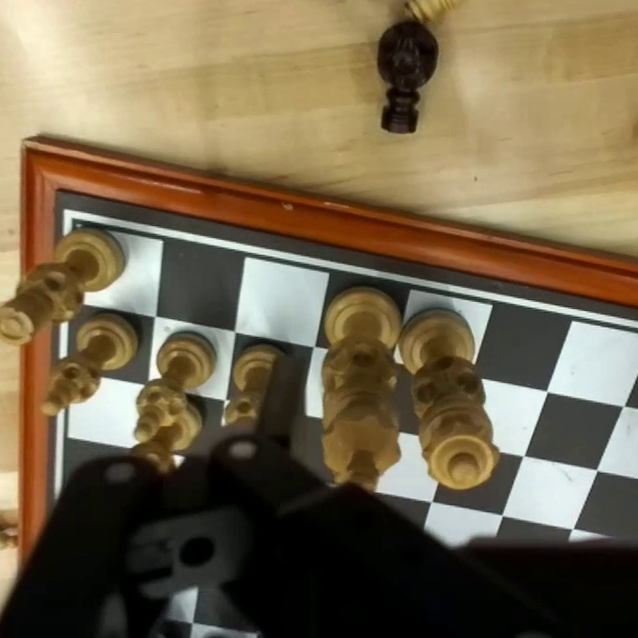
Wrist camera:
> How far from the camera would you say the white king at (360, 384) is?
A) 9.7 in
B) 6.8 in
A)
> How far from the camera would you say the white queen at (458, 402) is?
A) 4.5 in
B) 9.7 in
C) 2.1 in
B)
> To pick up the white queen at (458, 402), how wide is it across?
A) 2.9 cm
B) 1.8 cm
A)
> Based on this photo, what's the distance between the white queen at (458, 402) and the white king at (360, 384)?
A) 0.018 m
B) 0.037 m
B)
